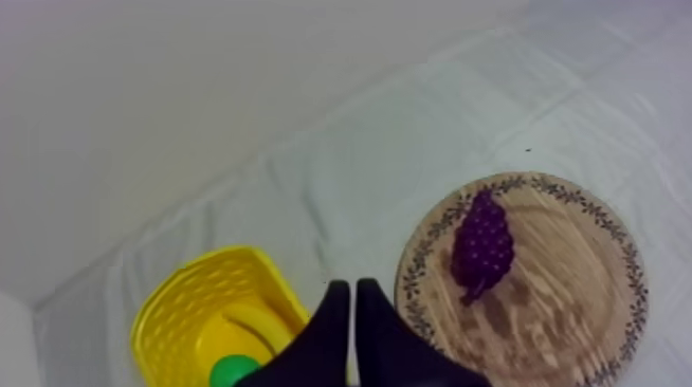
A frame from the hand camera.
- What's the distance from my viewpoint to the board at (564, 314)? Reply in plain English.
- In this image, the depth of the board at (564, 314) is roughly 42.8 cm.
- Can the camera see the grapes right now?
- Yes.
